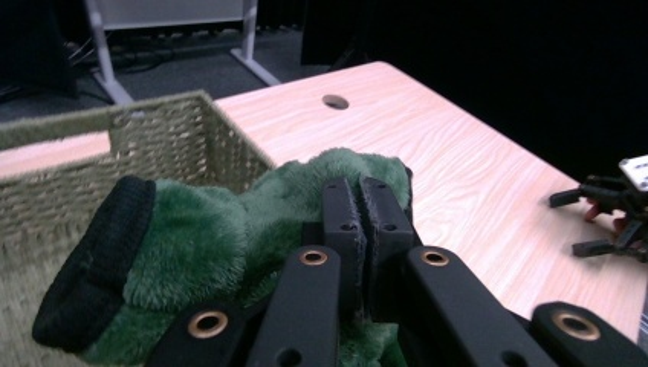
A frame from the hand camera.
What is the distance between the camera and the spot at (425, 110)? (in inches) 25.5
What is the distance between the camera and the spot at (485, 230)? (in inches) 17.7
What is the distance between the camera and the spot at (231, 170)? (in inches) 13.0
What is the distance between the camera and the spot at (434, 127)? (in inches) 24.1
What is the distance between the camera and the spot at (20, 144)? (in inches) 9.6
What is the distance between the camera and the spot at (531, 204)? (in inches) 20.3
